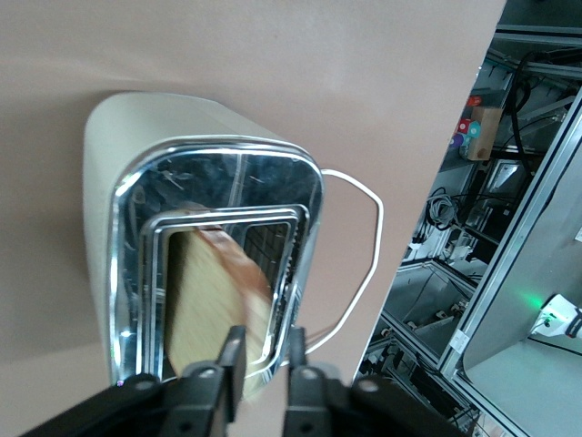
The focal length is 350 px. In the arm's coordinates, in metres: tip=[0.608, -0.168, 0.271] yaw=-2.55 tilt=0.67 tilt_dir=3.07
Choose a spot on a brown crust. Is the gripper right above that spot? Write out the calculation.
Brown crust: at (238, 259)
Spot straight below the gripper: (241, 309)
Gap right in the picture ≈ 0.012 m
Gap up in the picture ≈ 0.010 m
Picture right, in the arm's axes = (cos(yaw), sin(yaw)) = (cos(-2.55), sin(-2.55)) = (-0.830, -0.558)
Picture up, in the arm's axes = (-sin(yaw), cos(yaw)) = (0.558, -0.830)
Move = gap right * picture right + gap up * picture up = 0.012 * (-0.830, -0.558) + 0.010 * (0.558, -0.830) = (-0.004, -0.015) m
New position = tip + move = (0.608, -0.168) + (-0.004, -0.015) = (0.604, -0.183) m
Length of the move = sqrt((-0.004)^2 + (-0.015)^2) = 0.016 m
Lined up (within 0.02 m)? 0.016 < 0.02, so yes
